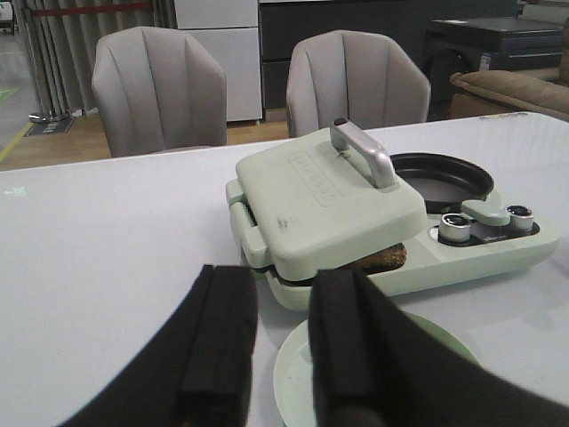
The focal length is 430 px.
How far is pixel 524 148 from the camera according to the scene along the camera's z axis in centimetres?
90.7

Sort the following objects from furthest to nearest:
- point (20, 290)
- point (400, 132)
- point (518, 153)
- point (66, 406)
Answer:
point (400, 132) > point (518, 153) > point (20, 290) > point (66, 406)

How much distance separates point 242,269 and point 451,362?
0.056 metres

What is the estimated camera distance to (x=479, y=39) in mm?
2064

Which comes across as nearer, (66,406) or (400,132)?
(66,406)

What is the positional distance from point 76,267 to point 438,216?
0.469 meters

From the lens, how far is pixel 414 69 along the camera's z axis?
4.624 feet

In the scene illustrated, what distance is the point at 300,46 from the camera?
1428 millimetres

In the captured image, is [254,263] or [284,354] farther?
[254,263]

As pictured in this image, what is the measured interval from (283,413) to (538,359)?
25.1 cm

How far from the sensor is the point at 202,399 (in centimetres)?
7.1

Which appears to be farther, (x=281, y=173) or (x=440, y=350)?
(x=281, y=173)

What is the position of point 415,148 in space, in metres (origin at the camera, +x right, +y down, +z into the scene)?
(0.276, -0.097, 0.926)

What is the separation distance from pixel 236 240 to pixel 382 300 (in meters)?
0.440

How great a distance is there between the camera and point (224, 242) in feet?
2.017

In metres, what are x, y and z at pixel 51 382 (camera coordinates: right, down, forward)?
(-0.217, 0.175, 0.408)

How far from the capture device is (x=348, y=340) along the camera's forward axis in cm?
8.7

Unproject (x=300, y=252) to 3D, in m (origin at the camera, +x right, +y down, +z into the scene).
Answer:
(0.014, 0.056, 0.416)

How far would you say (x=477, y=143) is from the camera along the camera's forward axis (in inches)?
36.93

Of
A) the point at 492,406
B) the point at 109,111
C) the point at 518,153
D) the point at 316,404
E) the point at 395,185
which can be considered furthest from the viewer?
the point at 109,111

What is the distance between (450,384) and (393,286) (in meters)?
0.407

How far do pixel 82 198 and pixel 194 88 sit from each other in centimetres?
105.9

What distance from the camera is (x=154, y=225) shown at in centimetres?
66.2
